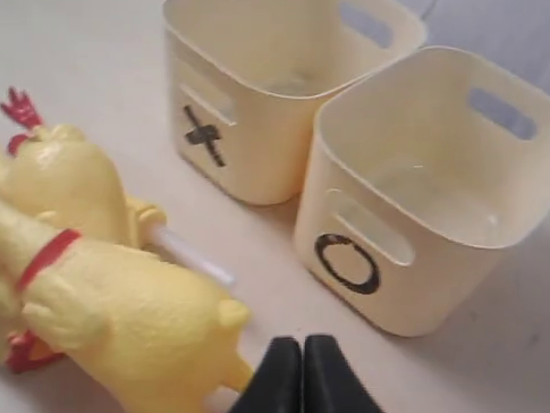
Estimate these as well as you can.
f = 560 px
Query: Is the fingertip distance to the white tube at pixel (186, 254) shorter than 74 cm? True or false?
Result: True.
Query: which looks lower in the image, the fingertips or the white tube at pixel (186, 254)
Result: The fingertips.
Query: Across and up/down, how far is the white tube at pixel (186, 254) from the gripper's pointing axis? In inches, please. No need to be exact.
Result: Left 4 in and down 5 in.
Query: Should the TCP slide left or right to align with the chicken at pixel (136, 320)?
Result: Left.
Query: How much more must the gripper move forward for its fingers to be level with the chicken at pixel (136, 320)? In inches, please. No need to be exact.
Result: Approximately 6 in.
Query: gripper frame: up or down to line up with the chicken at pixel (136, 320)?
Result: Down.
